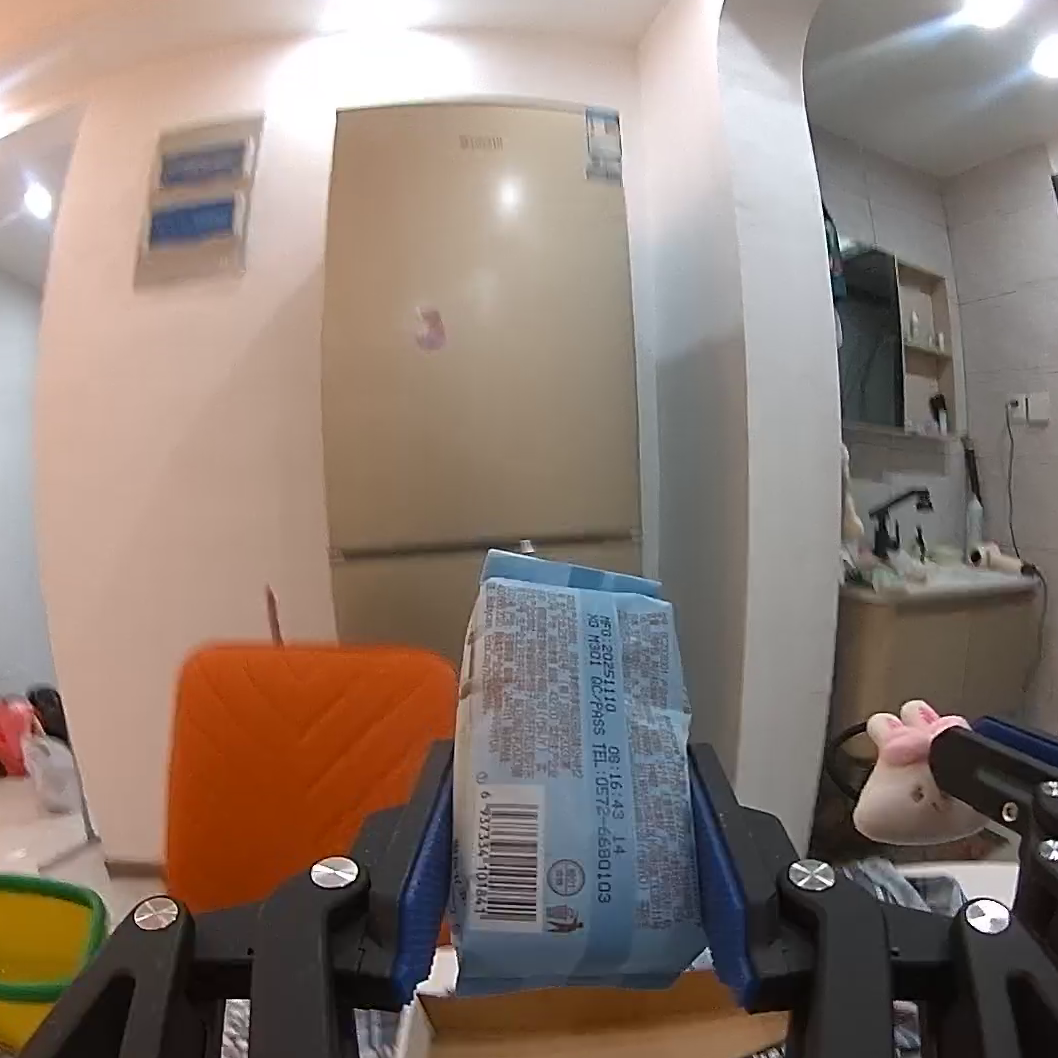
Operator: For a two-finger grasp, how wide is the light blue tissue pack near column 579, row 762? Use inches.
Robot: About 1.7 in
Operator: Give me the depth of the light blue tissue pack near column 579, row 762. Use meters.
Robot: About 0.104 m
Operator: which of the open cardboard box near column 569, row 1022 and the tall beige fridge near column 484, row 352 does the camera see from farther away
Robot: The tall beige fridge
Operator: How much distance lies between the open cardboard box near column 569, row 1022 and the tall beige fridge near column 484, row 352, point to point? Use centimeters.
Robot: About 89.7 cm
